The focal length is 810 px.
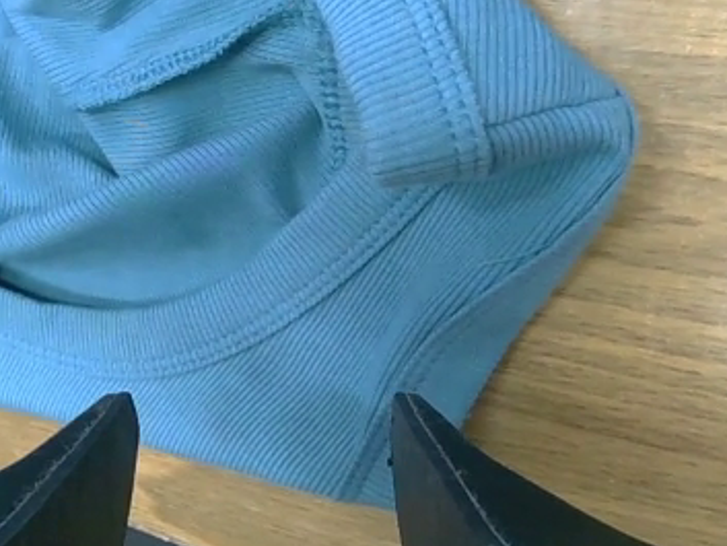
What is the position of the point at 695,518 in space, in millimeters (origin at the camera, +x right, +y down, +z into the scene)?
(69, 51, 173)

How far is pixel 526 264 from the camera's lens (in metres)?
0.16

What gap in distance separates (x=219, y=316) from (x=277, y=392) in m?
0.02

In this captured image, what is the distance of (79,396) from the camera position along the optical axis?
0.724 feet

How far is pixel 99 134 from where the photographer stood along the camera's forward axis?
0.20m

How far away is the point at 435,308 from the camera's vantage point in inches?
6.74

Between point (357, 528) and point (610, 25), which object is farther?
point (357, 528)

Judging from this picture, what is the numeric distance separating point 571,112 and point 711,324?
5.6 centimetres

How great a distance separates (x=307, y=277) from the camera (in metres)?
0.19

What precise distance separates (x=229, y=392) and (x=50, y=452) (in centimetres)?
9.1

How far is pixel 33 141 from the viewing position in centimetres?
20.4

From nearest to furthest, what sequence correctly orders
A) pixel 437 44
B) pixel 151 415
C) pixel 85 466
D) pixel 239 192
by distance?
pixel 85 466 → pixel 437 44 → pixel 239 192 → pixel 151 415

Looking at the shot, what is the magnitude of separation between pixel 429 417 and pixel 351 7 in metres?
0.07

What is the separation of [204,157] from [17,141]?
5.8 cm

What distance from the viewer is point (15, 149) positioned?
0.20 m

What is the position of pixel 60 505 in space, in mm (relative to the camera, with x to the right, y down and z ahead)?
(-39, 30, 99)

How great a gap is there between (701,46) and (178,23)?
109 mm

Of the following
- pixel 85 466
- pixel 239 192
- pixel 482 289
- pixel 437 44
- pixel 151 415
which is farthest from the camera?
pixel 151 415

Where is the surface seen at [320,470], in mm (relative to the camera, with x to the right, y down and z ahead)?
(-10, 46, 188)

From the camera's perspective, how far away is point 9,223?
0.19 meters

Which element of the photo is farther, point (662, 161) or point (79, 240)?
point (79, 240)

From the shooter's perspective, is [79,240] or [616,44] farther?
[79,240]

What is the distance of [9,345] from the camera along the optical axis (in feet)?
0.73
